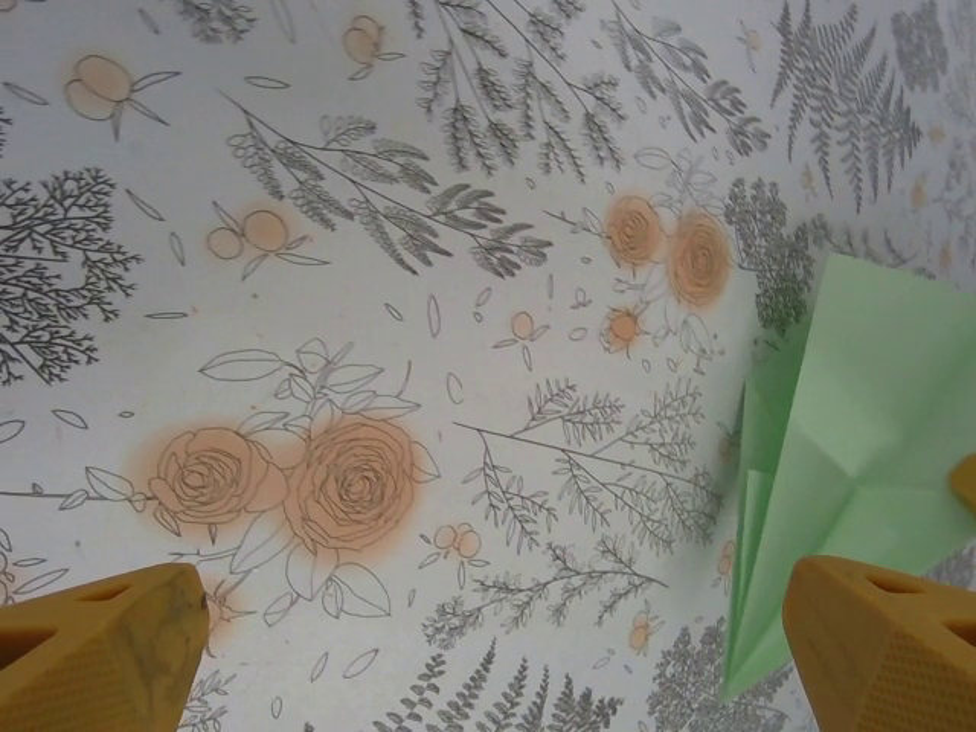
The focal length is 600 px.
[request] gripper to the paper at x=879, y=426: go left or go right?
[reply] Right
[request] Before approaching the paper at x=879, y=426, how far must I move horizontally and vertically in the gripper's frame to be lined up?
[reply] 164 millimeters right, 59 millimeters down
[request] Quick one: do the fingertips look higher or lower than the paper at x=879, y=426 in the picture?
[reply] Lower
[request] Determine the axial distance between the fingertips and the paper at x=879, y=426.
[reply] 148 millimeters
